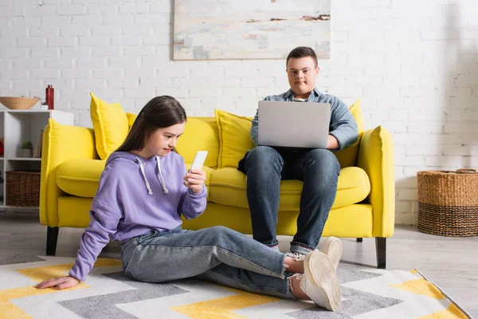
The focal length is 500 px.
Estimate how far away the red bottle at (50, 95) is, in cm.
360.9
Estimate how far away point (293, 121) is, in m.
2.127
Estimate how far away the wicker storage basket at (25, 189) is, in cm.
344.3
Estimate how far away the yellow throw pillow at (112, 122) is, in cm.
276.2
